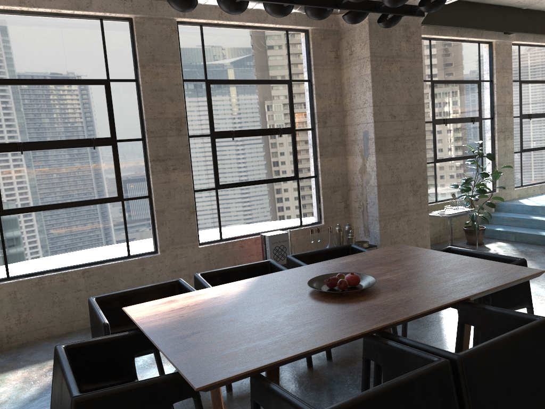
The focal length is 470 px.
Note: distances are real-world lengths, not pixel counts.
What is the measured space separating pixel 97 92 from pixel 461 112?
5.63 m

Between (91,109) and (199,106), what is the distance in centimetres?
118

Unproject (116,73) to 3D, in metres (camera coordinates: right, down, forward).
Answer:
(-1.63, -1.37, 4.93)

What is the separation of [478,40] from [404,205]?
11.3 feet

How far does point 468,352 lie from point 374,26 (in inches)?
186

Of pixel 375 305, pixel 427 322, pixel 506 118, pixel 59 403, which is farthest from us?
pixel 506 118

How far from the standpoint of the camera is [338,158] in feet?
20.9

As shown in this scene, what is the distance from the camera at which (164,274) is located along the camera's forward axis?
5249 millimetres

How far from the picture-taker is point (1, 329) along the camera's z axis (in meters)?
4.49

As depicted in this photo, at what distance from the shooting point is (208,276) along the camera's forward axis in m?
3.80

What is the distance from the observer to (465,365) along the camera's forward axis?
202 centimetres

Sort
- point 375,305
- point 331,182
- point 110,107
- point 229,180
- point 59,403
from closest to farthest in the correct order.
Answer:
point 59,403 < point 375,305 < point 110,107 < point 229,180 < point 331,182

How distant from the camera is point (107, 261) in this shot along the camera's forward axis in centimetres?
498

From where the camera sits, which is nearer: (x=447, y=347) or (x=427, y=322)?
(x=447, y=347)

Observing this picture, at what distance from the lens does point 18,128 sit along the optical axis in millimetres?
4516

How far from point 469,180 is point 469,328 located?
4.33 m

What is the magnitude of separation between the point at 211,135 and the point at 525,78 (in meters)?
6.17

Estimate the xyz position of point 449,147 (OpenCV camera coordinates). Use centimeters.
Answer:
(284, -91, 756)

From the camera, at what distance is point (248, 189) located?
5791 millimetres

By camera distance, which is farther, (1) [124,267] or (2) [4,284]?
(1) [124,267]

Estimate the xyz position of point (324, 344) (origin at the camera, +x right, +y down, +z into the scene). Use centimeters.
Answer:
(24, 65, 219)

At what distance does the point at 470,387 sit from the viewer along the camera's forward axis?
202 centimetres

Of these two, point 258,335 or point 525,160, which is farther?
point 525,160
